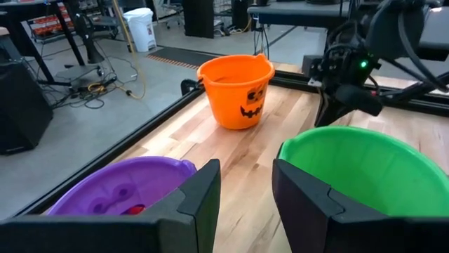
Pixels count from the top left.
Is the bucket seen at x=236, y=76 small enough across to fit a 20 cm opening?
yes
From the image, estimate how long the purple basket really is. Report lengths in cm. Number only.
15.1
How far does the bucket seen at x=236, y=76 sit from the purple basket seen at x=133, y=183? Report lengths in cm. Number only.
37.4
